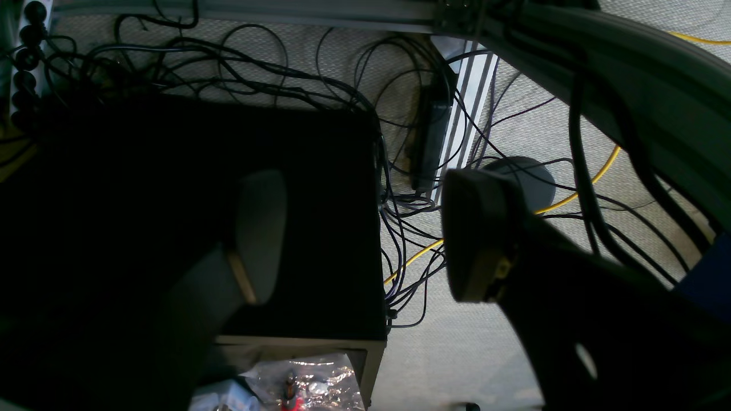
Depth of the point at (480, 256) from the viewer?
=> I'd estimate 80 mm.
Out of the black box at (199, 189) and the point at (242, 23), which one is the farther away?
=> I'd go with the point at (242, 23).
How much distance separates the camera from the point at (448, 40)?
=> Around 519 mm.
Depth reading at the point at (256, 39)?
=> I'd estimate 540 mm.
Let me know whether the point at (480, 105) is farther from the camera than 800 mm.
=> no
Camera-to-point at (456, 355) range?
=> 1114 mm.
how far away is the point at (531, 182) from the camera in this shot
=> Around 698 mm.
